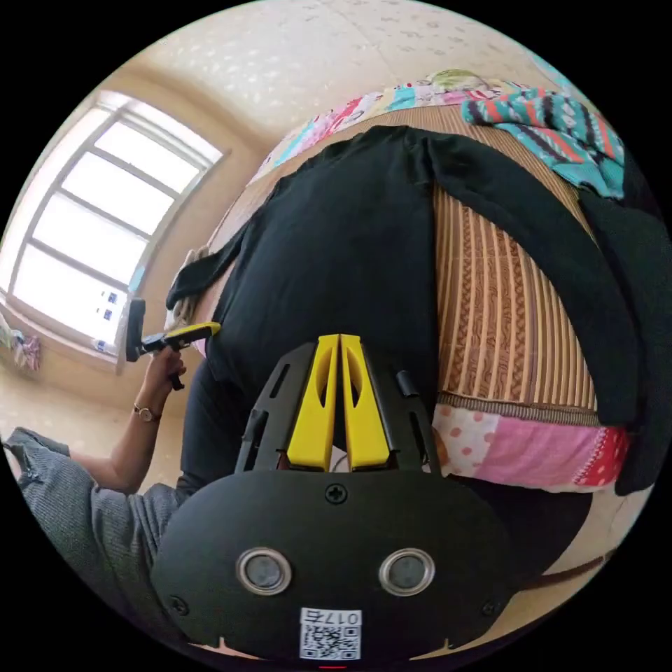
the point at (272, 286) z distance from camera:
375 mm
proximity winner the point at (244, 362) vs the point at (199, 231):
the point at (244, 362)
distance from camera to the point at (446, 353):
191 mm
the point at (373, 250) depth from viewpoint:
274 mm
the point at (387, 211) distance to camera:
279 mm
